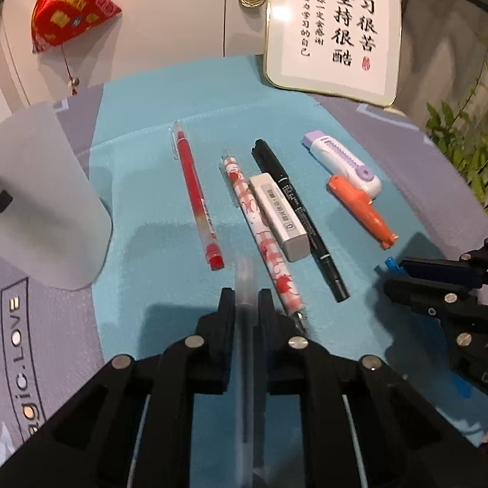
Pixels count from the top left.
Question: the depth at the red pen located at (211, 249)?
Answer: 137 mm

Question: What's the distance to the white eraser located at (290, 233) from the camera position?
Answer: 139 mm

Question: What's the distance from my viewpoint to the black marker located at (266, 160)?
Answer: 174 mm

